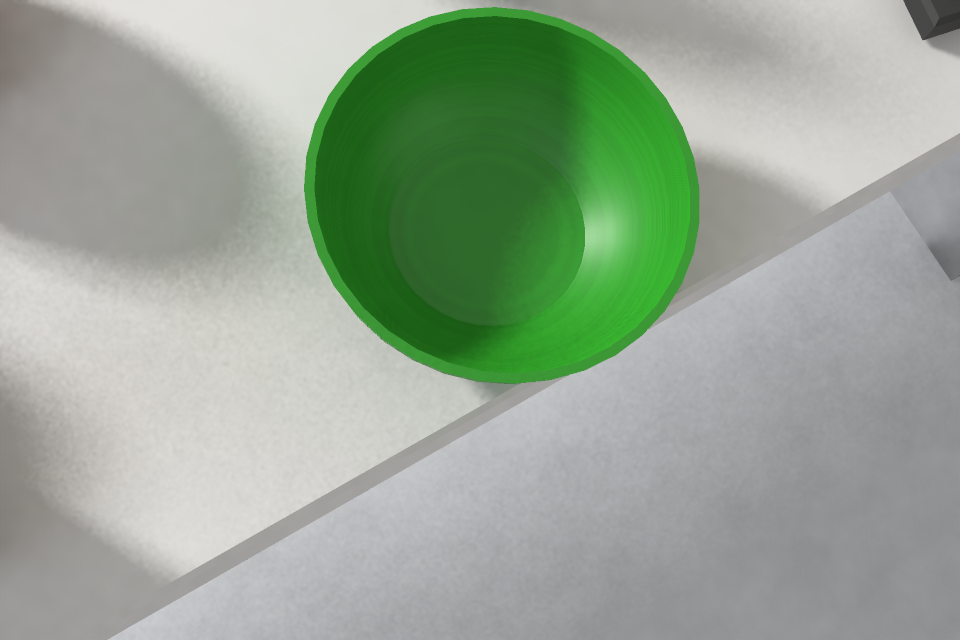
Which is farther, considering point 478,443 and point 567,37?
point 478,443

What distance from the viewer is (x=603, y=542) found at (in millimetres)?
1164

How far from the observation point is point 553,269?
506 millimetres

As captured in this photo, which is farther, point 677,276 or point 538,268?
point 538,268

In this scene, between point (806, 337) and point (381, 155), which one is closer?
point (381, 155)

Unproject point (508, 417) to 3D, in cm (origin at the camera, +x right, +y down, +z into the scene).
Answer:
(2.1, 7.2, 118.0)

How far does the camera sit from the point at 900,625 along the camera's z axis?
1176 millimetres

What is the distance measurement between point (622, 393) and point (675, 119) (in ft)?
2.373

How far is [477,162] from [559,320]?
0.059m

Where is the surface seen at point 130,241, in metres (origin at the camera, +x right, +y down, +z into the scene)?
(-0.108, -0.024, 0.494)

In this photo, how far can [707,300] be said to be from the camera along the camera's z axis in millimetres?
1227

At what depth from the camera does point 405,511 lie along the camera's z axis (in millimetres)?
1151

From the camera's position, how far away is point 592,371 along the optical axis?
47.20 inches

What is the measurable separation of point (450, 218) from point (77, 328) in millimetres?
120

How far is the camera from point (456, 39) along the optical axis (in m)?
0.493

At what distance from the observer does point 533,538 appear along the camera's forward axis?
3.798 feet

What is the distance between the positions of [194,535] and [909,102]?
10.94 inches

